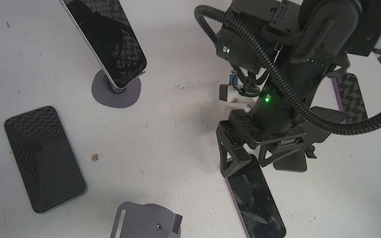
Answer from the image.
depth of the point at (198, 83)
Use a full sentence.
In this image, the depth of the point at (198, 83) is roughly 17.5 inches.
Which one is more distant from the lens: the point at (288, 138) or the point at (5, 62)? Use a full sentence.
Seen from the camera, of the point at (288, 138) and the point at (5, 62) the further one is the point at (5, 62).
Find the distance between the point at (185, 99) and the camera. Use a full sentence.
In camera coordinates, the point at (185, 99) has a depth of 16.6 inches.
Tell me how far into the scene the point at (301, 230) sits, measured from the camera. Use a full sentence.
The distance between the camera and the point at (301, 230) comes out to 13.7 inches.
